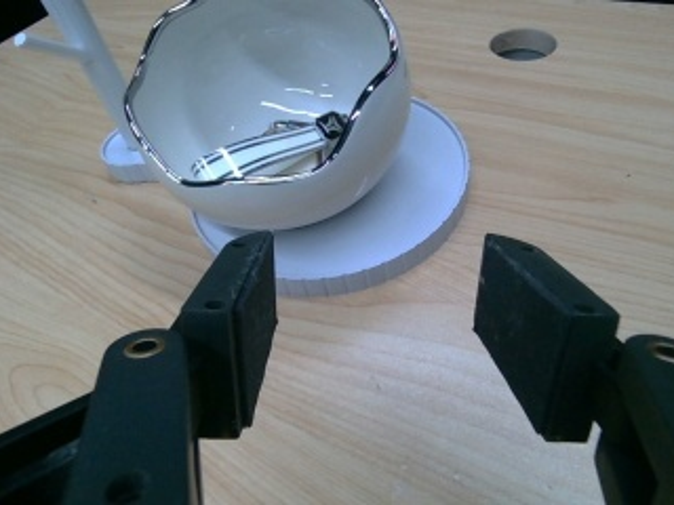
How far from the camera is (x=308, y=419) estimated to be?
196mm

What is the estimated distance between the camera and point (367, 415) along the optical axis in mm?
193

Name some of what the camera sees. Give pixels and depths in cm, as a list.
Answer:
- thin white post (85,41): 26.4 cm
- white bowl (274,116): 26.8 cm
- white stand (401,221): 23.9 cm

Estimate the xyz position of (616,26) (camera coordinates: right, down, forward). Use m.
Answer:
(0.217, -0.176, 0.350)

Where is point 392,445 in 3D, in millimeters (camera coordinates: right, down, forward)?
(23, 78, 184)

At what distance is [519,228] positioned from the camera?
24.2 cm

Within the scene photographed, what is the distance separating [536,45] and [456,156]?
0.177m

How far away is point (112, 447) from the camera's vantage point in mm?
51

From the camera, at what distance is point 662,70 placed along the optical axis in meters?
0.308

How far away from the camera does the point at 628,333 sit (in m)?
0.197

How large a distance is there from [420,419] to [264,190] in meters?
0.115

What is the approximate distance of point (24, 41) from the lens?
0.732 feet

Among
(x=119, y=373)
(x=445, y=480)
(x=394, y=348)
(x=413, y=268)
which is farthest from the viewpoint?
(x=413, y=268)

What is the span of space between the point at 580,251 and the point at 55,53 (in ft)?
0.960

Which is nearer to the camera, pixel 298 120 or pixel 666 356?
pixel 666 356

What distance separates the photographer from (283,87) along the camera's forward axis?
0.876 ft

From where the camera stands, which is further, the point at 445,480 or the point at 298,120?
the point at 298,120

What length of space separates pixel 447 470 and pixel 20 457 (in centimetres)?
15.3
